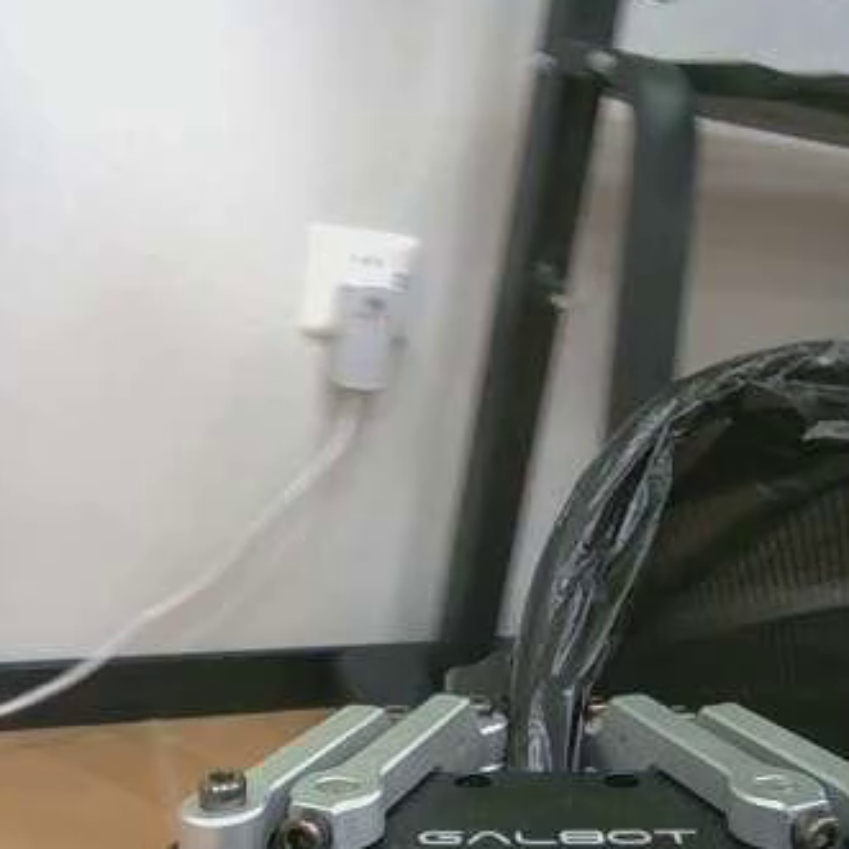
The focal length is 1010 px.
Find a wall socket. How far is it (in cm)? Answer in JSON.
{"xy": [347, 257], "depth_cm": 78.9}
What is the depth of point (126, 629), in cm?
82.3
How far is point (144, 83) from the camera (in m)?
0.70
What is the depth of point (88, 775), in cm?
78.5
